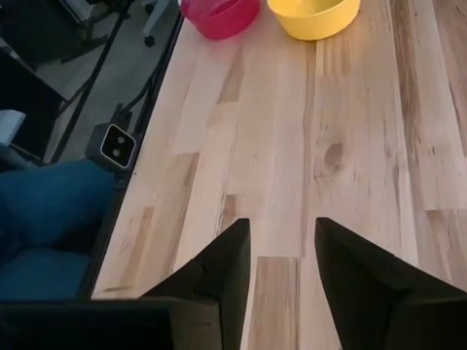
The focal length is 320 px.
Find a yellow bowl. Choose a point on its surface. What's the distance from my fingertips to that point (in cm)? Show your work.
Where the fingertips would meet: pixel (288, 231), depth ≈ 10.9 cm
Yellow bowl: pixel (312, 18), depth ≈ 36.5 cm
Ahead = object depth - fingertip depth = 36.5 - 10.9 = 25.6 cm
Right of the fingertips ≈ 5.4 cm
Down from the fingertips ≈ -20.3 cm
Straight-line distance = √(ahead² + right² + down²) = √(25.6² + 5.4² + (-20.3)²) = 33.1 cm
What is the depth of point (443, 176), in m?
0.268
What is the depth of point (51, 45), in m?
2.738
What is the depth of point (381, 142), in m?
0.303
